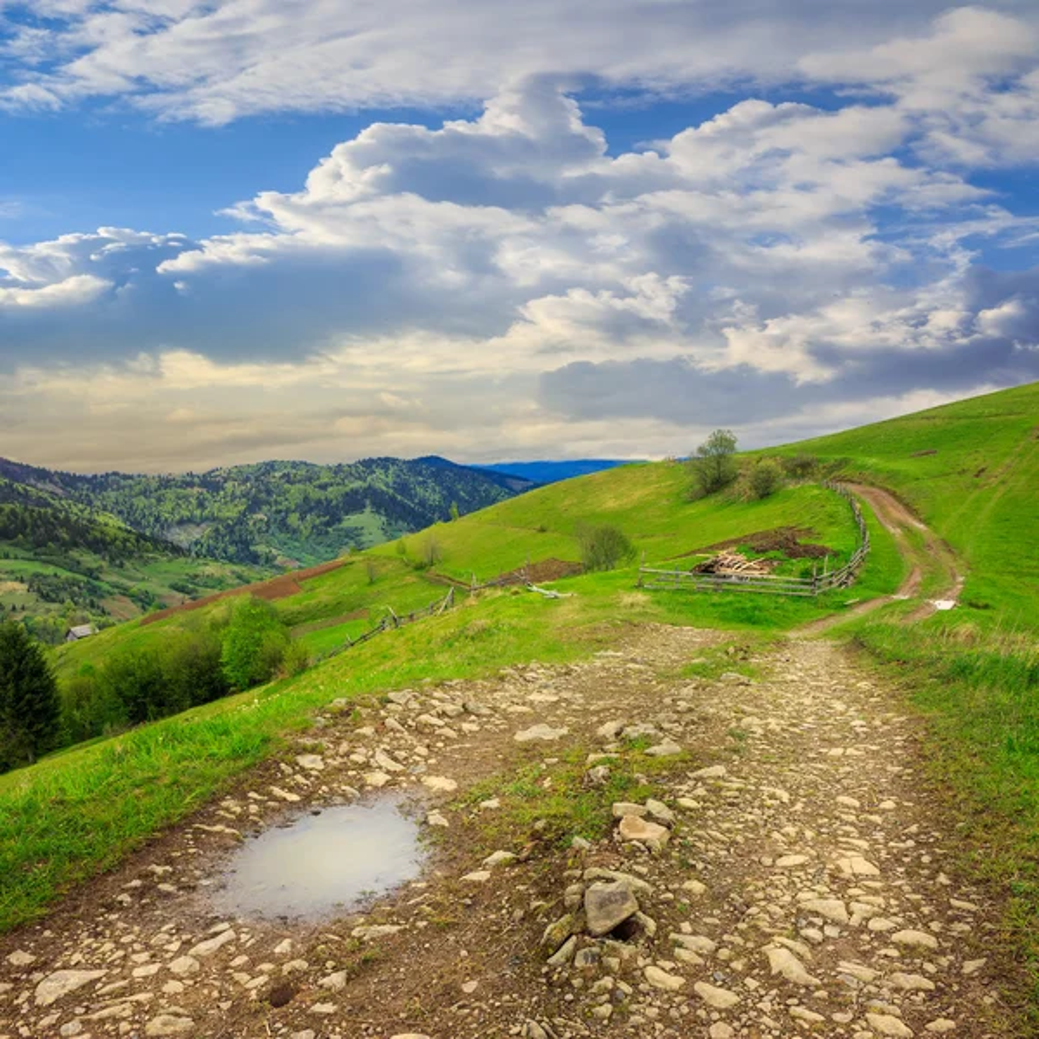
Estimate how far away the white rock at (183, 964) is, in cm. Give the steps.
Opposite edges: (168, 966), (199, 966)
True size ≈ 29.4 cm
Size in pixels = 199 − 168 = 31 px
Focal length ≈ 620 px
Distance = focal length × true size / size in pixels = 620 × 29.4 / 31 = 588.0 cm
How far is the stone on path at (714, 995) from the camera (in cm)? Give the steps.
Opposite edges: (693, 987), (739, 1002)
True size ≈ 40.8 cm
Size in pixels = √((739 − 693)² + (1002 − 987)²) = 48 px
Distance = focal length × true size / size in pixels = 620 × 40.8 / 48 = 527.0 cm
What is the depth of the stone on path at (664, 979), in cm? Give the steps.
Opposite edges: (643, 971), (682, 987)
True size ≈ 37.4 cm
Size in pixels = √((682 − 643)² + (987 − 971)²) = 42 px
Distance = focal length × true size / size in pixels = 620 × 37.4 / 42 = 552.1 cm
